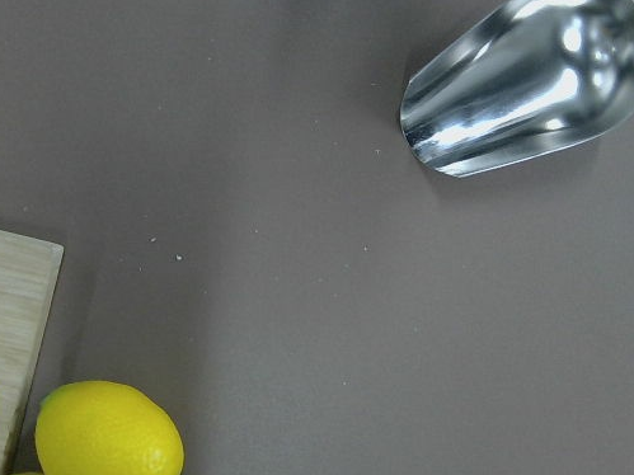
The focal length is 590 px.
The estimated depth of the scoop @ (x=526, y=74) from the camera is 352 millimetres.
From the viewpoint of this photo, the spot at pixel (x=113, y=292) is 370 millimetres away.
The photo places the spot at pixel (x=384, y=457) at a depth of 386 millimetres.
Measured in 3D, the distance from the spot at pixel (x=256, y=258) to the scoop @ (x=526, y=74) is 201 millimetres.
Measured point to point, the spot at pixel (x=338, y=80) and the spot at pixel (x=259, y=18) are 64 millimetres apart.
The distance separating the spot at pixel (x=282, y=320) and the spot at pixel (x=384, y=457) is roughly 111 millimetres.
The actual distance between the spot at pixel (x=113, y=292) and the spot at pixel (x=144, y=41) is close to 160 millimetres.
